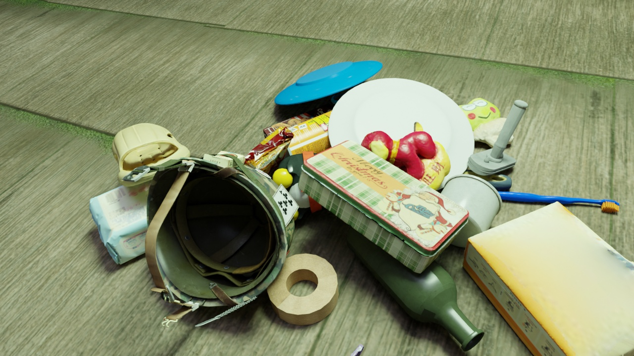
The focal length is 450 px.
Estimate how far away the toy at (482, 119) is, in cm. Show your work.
Edges: (471, 100), (492, 146)
Physical size ~ 9.1 cm
Apparent size = sqrt((492 - 471)**2 + (146 - 100)**2) = 51 px
Distance from the camera = focal length * physical size / apparent size = 450 * 9.1 / 51 = 80.3 cm
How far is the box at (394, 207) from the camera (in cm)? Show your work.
Edges: (316, 154), (447, 247)
Physical size ~ 20.9 cm
Apparent size = sqrt((447 - 316)**2 + (247 - 154)**2) = 161 px
Distance from the camera = focal length * physical size / apparent size = 450 * 20.9 / 161 = 58.4 cm
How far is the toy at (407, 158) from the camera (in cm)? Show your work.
Edges: (366, 135), (443, 181)
Physical size ~ 13.3 cm
Apparent size = sqrt((443 - 366)**2 + (181 - 135)**2) = 90 px
Distance from the camera = focal length * physical size / apparent size = 450 * 13.3 / 90 = 66.5 cm
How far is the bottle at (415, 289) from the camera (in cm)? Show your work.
Edges: (350, 228), (471, 349)
Physical size ~ 21.7 cm
Apparent size = sqrt((471 - 350)**2 + (349 - 228)**2) = 171 px
Distance from the camera = focal length * physical size / apparent size = 450 * 21.7 / 171 = 57.1 cm
